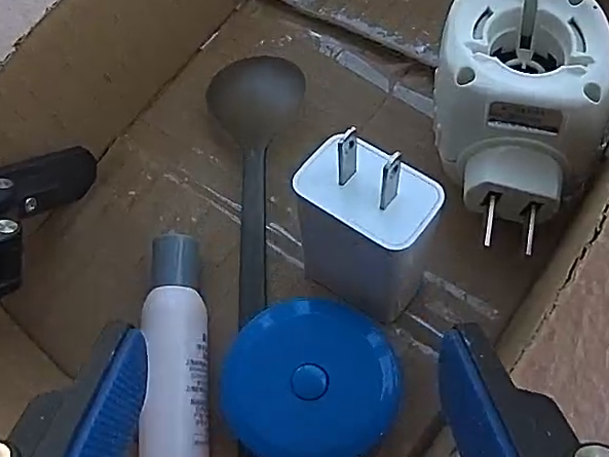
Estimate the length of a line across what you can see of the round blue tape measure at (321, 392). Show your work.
Actual size ≈ 4.9 cm
Endpoints: (233, 344), (388, 429)
Size in the image = √((388 − 233)² + (429 − 344)²) = 177 px
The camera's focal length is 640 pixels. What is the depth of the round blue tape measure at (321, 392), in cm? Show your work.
Distance = focal length × actual size ÷ size in the image = 640 × 4.9 ÷ 177 = 17.7 cm
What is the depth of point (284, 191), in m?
0.22
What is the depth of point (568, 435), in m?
0.08
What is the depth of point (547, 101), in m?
0.16
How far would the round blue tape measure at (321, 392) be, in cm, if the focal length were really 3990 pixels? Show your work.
Distance = focal length × actual size ÷ size in the image = 3990 × 4.9 ÷ 177 = 110.5 cm
